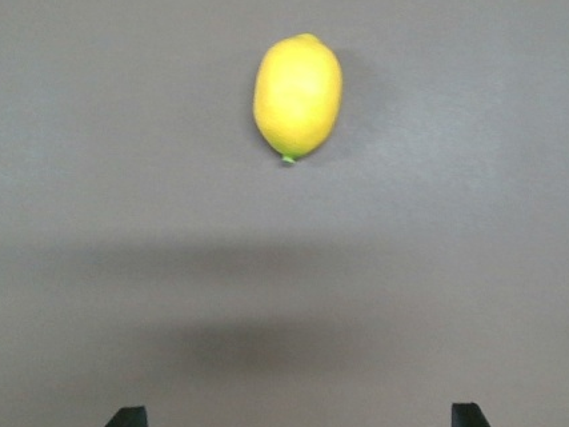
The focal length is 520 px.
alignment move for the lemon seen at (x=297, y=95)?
left 1.2 cm, then up 12.4 cm
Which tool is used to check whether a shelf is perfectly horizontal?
A spirit level
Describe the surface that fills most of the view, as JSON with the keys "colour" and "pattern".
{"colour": "grey", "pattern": "plain"}
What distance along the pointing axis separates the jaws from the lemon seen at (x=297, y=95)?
20.1 cm
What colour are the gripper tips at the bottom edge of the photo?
The gripper tips are black.
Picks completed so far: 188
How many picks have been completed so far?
188 picks have been completed so far.
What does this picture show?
A single lemon lies on a plain grey surface, with two dark gripper tips just visible at the bottom edge.
